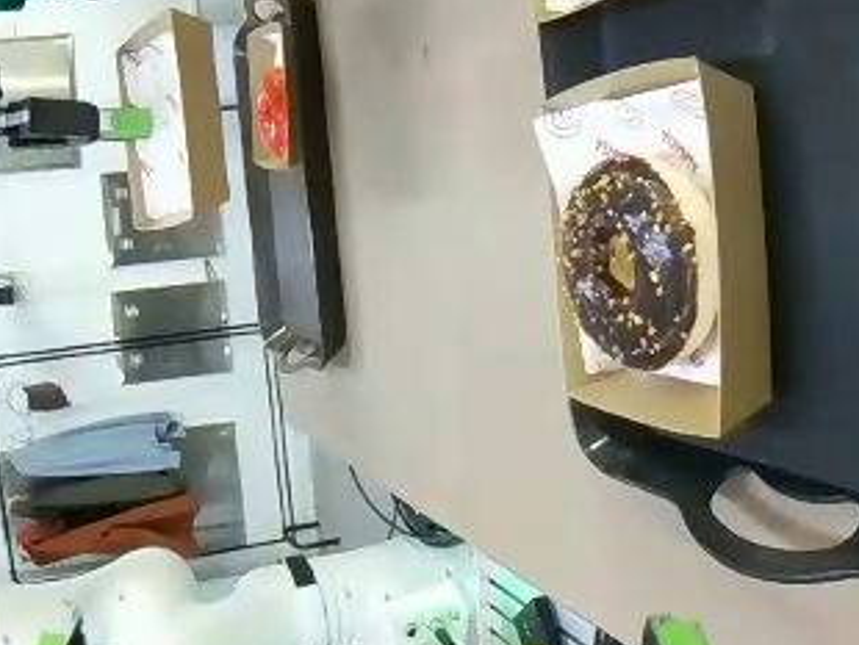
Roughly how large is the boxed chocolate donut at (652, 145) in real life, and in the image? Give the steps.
True size ≈ 14.7 cm
Opposite edges: (641, 68), (668, 429)
Size in pixels = sqrt((668 - 641)^2 + (429 - 68)^2) = 362 px
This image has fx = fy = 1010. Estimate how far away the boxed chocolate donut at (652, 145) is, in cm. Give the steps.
Distance from the camera = focal length * true size / size in pixels = 1010 * 14.7 / 362 = 41.0 cm
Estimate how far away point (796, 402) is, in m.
0.36
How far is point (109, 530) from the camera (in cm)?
412.7
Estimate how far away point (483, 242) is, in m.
0.63
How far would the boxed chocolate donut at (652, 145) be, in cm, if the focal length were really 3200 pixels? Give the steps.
Distance from the camera = focal length * true size / size in pixels = 3200 * 14.7 / 362 = 129.9 cm
